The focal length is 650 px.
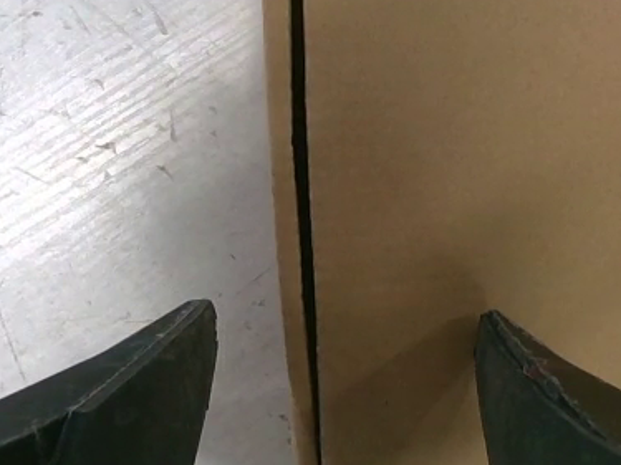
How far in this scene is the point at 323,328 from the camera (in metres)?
0.16

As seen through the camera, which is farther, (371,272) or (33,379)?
(33,379)

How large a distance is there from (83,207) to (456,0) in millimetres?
119

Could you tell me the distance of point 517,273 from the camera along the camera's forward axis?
0.16 metres

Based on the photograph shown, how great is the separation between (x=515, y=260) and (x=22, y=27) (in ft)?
0.48

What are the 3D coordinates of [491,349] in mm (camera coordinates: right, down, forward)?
(36, 23, 126)

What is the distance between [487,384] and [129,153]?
0.402 feet

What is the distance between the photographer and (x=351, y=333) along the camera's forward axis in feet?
0.54

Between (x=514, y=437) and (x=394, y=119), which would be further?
(x=394, y=119)

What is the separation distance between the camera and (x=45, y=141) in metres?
0.19

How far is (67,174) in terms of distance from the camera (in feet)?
0.63

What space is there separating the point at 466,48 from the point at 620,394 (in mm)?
91

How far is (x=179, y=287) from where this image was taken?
0.20 meters

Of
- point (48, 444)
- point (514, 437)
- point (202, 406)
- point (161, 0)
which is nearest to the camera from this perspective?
point (48, 444)

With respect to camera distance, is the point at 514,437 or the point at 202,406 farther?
the point at 202,406

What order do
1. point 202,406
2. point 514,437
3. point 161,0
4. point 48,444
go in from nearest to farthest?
point 48,444, point 514,437, point 202,406, point 161,0

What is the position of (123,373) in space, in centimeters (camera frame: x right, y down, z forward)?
(-2.9, 2.2, 10.2)

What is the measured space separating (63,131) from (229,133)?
46mm

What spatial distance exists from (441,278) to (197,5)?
10.4 centimetres

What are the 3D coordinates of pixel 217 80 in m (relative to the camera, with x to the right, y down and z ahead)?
(-0.027, -0.044, 0.194)

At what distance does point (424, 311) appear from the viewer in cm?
16.1

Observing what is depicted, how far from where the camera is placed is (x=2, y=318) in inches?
7.79

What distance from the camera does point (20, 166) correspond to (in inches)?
7.54
